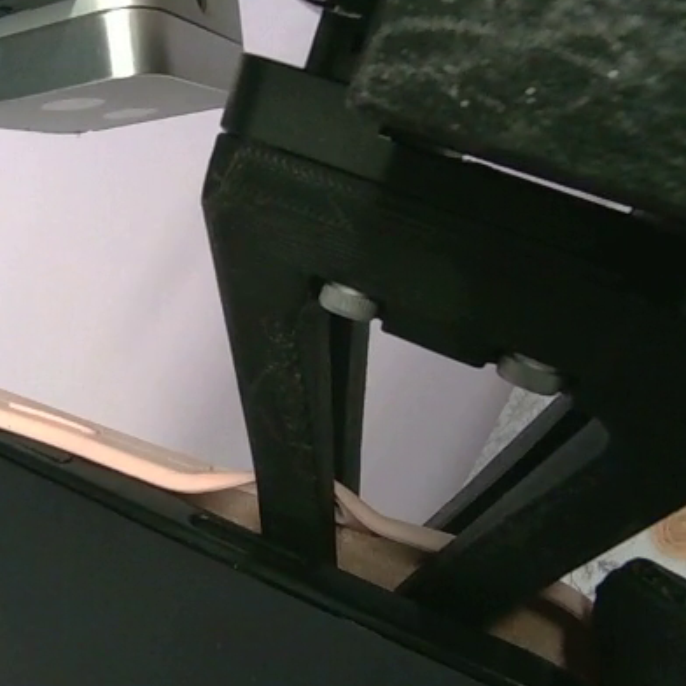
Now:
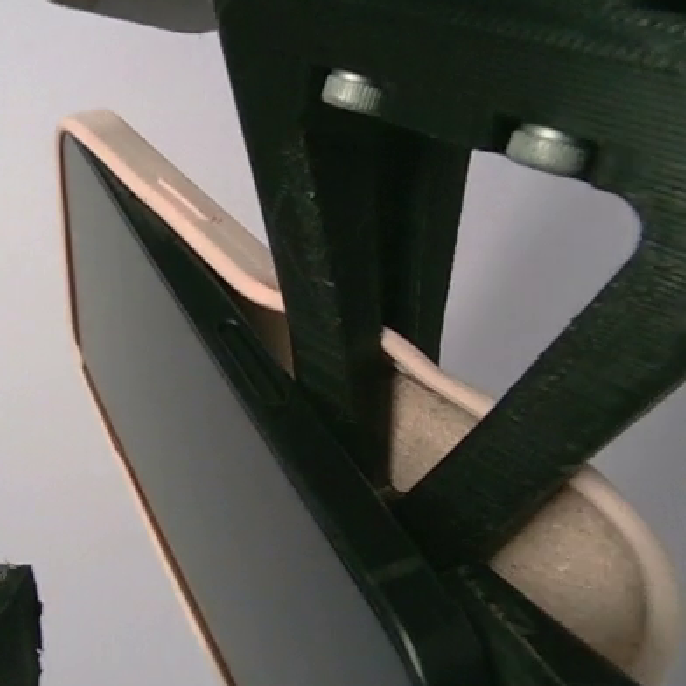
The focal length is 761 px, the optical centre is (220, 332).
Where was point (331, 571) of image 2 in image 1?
on the gripper
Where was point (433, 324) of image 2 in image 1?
moved
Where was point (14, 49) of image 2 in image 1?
out of view
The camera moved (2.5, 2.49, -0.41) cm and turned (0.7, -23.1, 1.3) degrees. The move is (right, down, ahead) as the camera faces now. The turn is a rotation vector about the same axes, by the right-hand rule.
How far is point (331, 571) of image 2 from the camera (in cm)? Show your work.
Same point in image 1: it moves with the camera, so can't triangulate
Depth by eye ≈ 8.6 cm
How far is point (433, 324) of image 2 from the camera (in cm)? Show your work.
Same point in image 1: it moved, so can't triangulate
Depth by eye ≈ 11.0 cm
